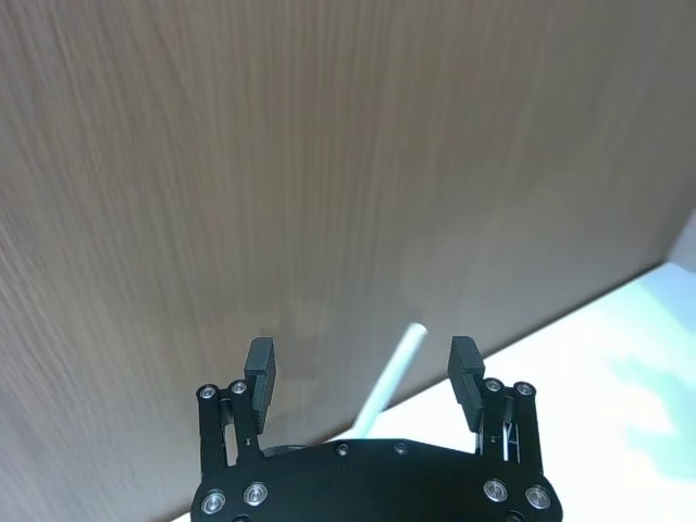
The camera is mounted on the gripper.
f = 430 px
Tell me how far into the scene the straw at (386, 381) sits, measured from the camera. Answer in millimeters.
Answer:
The straw at (386, 381) appears at a camera distance of 371 millimeters.
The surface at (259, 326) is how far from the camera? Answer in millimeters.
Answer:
The surface at (259, 326) sits 256 millimeters from the camera.
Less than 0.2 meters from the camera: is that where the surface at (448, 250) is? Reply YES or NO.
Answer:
NO
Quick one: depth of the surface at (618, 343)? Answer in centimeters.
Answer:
Relative to the camera, the surface at (618, 343) sits at a depth of 48.9 centimeters.
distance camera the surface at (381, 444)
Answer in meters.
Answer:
Measured from the camera, the surface at (381, 444) is 0.107 meters away.
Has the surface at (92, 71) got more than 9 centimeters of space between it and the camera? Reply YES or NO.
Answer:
YES
